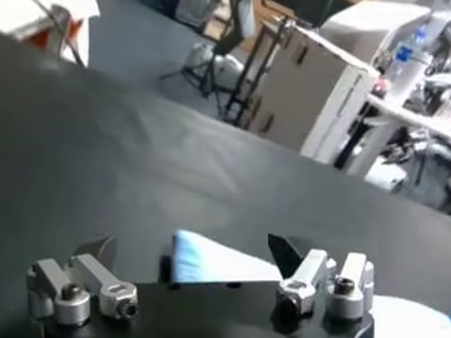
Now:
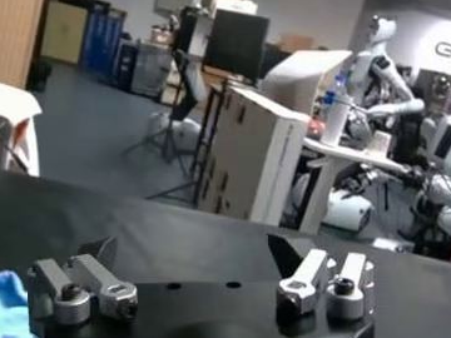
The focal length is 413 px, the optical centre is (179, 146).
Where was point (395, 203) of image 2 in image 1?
[429, 180]
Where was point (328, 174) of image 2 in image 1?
[382, 134]
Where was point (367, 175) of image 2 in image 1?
[414, 145]
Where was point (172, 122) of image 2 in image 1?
[215, 55]
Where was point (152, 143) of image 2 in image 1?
[190, 74]
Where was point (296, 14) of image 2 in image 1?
out of view
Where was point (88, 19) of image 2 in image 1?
out of view
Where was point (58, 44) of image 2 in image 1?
out of view
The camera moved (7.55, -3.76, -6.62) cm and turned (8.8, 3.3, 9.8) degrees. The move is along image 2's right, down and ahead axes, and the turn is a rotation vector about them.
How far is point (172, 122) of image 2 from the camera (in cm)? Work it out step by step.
In image 1: (215, 55)
Lens distortion: small
With the camera's turn undone = (215, 55) rotated by (-8.8, -3.3, -9.8) degrees = (180, 117)
Disparity in x = 180 - 172 = 8 px, too small to triangulate
Estimated depth ≈ 370.2 cm
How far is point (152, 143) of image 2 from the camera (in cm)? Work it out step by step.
In image 1: (190, 74)
Lens distortion: small
With the camera's turn undone = (190, 74) rotated by (-8.8, -3.3, -9.8) degrees = (159, 139)
Disparity in x = 159 - 152 = 7 px, too small to triangulate
Estimated depth ≈ 385.4 cm
